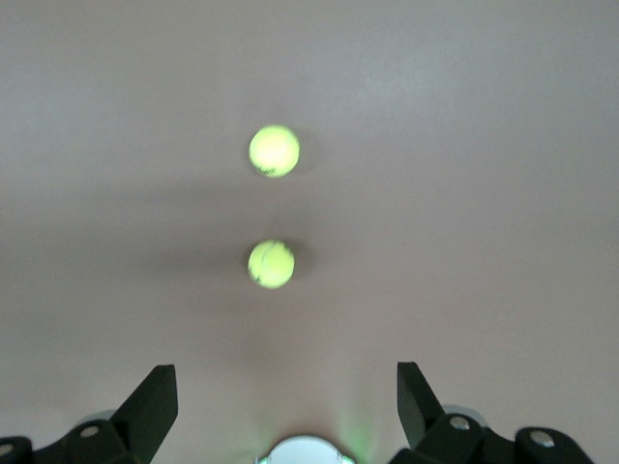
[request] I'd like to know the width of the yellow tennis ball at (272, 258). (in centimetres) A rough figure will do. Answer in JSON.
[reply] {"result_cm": 7}
